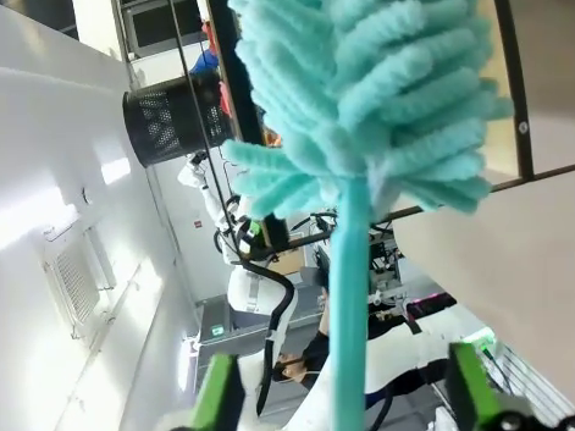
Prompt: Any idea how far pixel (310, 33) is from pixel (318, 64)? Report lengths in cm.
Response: 0.9 centimeters.

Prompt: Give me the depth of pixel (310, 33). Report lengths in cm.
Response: 11.3 centimeters.

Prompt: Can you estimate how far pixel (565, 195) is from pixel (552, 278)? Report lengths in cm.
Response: 13.4 centimeters.

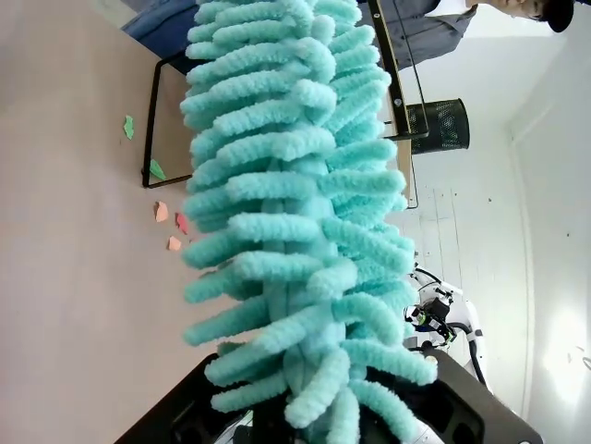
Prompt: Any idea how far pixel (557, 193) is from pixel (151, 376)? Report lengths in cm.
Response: 323.8 centimeters.

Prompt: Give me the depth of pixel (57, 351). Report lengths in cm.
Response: 26.1 centimeters.

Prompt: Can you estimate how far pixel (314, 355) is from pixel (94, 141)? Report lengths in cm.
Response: 40.3 centimeters.

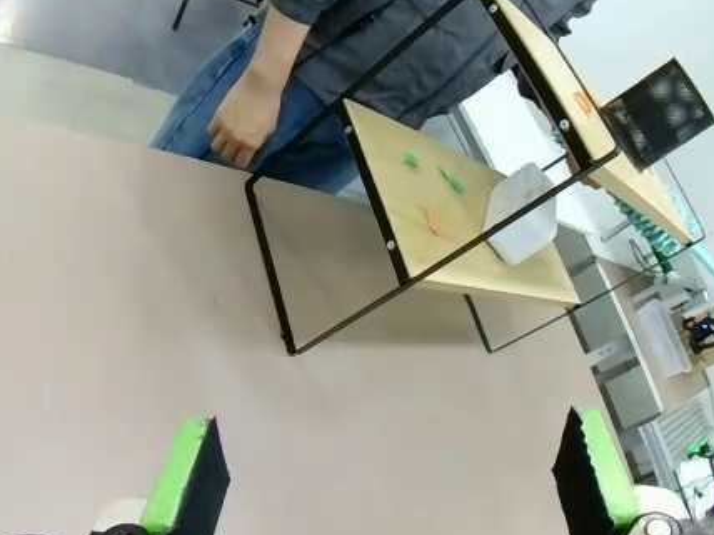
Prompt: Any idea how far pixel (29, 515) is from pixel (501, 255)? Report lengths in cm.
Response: 51.9 centimeters.

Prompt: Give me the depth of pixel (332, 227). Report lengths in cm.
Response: 78.0 centimeters.

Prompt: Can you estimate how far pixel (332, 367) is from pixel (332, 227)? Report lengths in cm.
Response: 21.3 centimeters.

